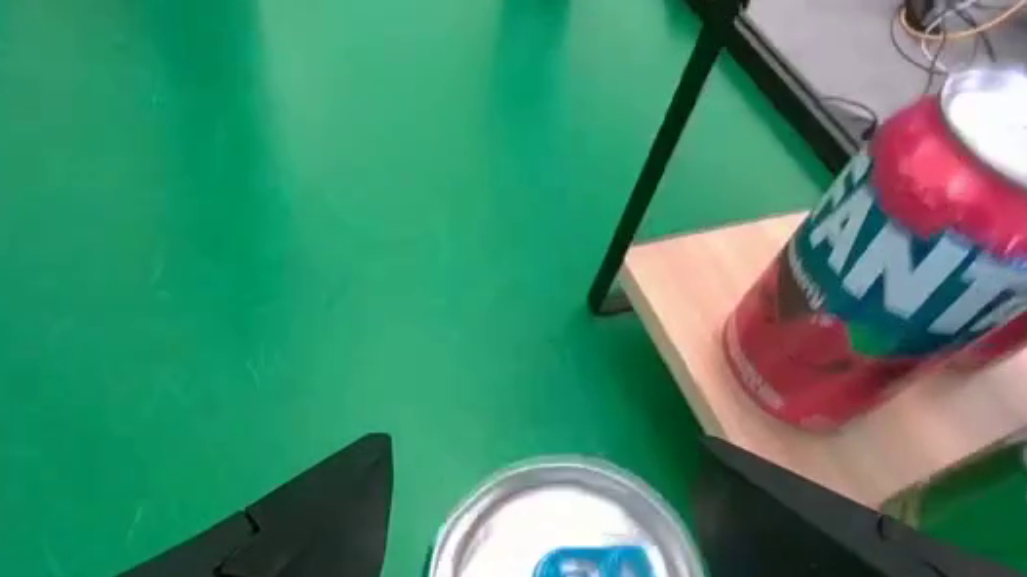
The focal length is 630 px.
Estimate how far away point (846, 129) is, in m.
0.412
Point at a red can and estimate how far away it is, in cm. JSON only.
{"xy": [951, 227], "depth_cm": 16.3}
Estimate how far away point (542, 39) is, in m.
0.447
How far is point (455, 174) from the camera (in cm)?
36.2
